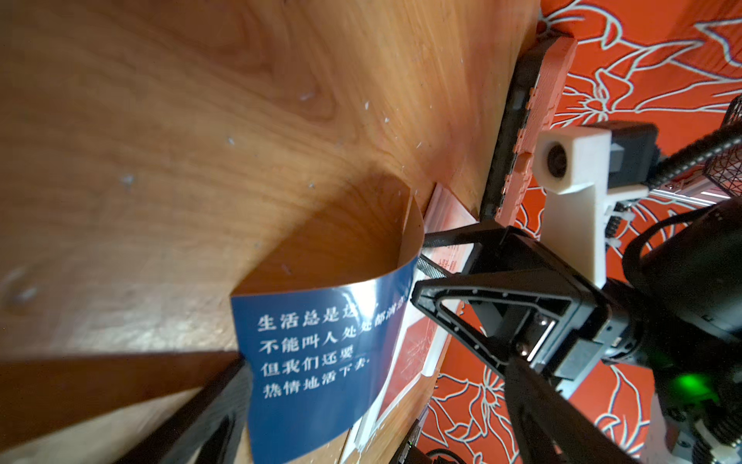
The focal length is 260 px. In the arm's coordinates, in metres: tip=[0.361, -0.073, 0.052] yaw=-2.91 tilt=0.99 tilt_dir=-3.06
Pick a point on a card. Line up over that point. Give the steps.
Card: pixel (321, 361)
Spot straight below the gripper: (335, 343)
Gap right in the picture ≈ -0.006 m
Gap up in the picture ≈ -0.005 m
Picture right, in the arm's axes = (cos(yaw), sin(yaw)) = (cos(-2.91), sin(-2.91)) = (-0.973, -0.230)
Picture up, in the arm's axes = (-sin(yaw), cos(yaw)) = (0.230, -0.973)
Move = gap right * picture right + gap up * picture up = -0.006 * (-0.973, -0.230) + (-0.005) * (0.230, -0.973) = (0.005, 0.006) m
New position = tip + move = (0.361, -0.073) + (0.005, 0.006) = (0.366, -0.067) m
Length of the move = sqrt(0.005^2 + 0.006^2) = 0.008 m
Lined up to begin with (within 0.02 m)? 0.008 < 0.02, so yes
